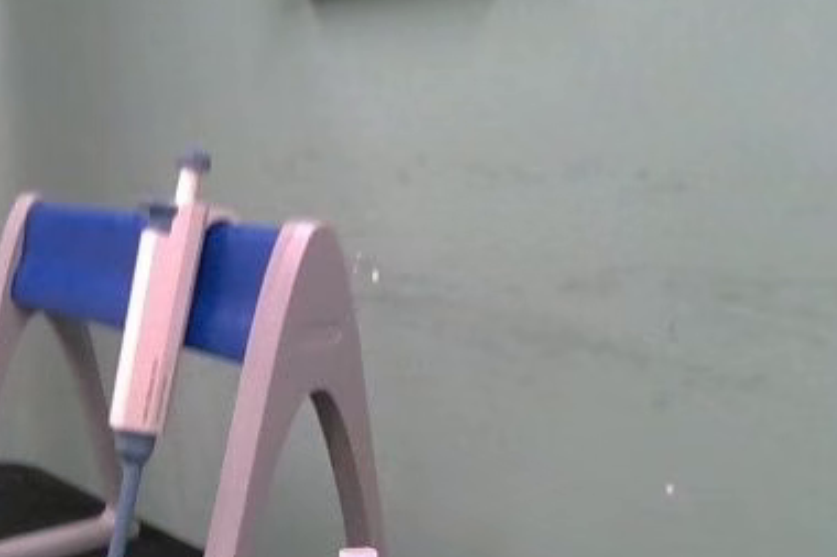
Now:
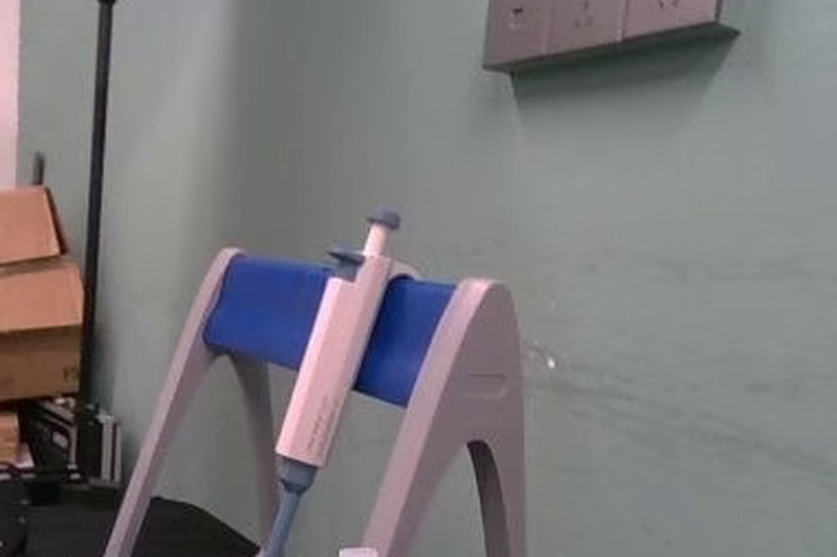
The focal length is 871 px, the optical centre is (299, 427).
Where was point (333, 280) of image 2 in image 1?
[147, 234]
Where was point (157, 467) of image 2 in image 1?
out of view
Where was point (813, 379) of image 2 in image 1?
[621, 274]
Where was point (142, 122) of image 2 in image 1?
out of view
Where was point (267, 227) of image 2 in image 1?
[63, 152]
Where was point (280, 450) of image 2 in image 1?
[115, 421]
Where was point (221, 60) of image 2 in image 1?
out of view
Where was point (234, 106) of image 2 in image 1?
[7, 17]
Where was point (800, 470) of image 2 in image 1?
[616, 361]
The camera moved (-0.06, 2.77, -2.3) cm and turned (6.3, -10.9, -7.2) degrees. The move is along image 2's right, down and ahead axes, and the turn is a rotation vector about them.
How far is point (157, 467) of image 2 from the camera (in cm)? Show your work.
Same point in image 1: out of view, so can't triangulate
Depth by eye ~ 67.0 cm
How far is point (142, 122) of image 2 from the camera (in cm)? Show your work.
Same point in image 1: out of view, so can't triangulate
Depth by eye ~ 171.2 cm
